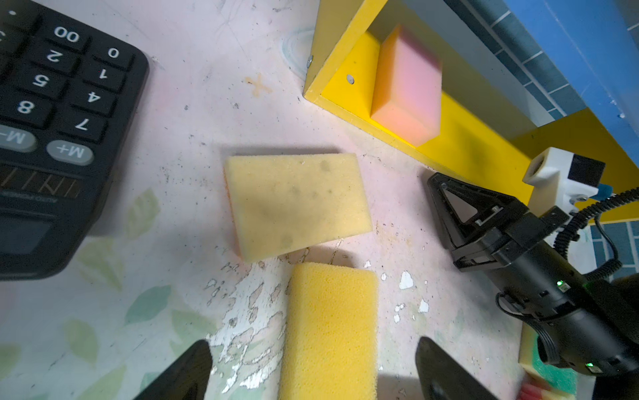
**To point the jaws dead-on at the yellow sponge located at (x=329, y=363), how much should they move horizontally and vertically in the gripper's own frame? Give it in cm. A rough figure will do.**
1 cm right, 7 cm down

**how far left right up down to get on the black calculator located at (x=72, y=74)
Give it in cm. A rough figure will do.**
13 cm left, 10 cm up

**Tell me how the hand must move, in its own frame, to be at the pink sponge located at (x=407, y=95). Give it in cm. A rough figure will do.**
10 cm right, 9 cm up, 19 cm forward

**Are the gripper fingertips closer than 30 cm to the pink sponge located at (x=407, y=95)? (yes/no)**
Yes

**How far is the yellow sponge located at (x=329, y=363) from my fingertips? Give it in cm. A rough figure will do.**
Roughly 8 cm

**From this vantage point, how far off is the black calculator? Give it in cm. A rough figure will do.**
Roughly 13 cm

